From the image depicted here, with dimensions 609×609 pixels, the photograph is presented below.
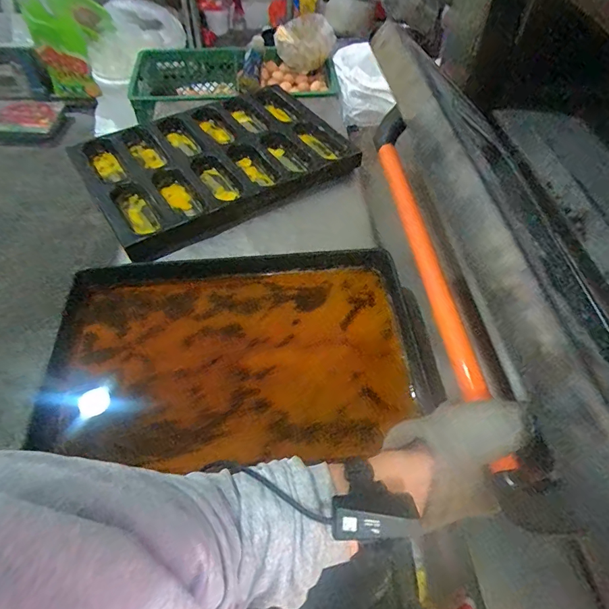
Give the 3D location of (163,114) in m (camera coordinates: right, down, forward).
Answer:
(-0.391, -0.525, 1.173)

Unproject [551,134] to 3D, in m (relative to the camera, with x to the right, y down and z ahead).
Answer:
(0.468, -0.322, 0.806)

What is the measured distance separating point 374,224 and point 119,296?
0.640 meters

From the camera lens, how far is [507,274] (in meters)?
0.415

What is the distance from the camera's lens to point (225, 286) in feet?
2.744

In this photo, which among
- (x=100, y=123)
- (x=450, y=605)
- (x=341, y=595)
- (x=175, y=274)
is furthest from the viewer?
(x=100, y=123)

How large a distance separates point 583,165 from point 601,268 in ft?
0.853

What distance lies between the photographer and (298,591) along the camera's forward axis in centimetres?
36.3

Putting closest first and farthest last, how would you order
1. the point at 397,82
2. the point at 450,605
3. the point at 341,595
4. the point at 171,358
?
the point at 397,82 → the point at 171,358 → the point at 450,605 → the point at 341,595

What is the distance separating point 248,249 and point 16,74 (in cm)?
201.4

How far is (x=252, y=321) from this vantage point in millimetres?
797

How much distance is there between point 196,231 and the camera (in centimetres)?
92.6

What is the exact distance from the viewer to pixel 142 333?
0.768 m

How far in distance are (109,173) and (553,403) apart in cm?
102.4

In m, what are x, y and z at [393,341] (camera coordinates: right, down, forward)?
(0.160, 0.066, 0.764)

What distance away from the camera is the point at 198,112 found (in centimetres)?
113.2

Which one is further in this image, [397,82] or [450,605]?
[450,605]

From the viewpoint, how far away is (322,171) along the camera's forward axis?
1.045 metres

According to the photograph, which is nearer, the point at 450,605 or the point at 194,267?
the point at 194,267

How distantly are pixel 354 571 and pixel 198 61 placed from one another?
5.790 feet

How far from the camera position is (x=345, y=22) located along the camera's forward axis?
2.251 meters

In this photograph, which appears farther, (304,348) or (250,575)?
(304,348)

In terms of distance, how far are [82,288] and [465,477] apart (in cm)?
71.8
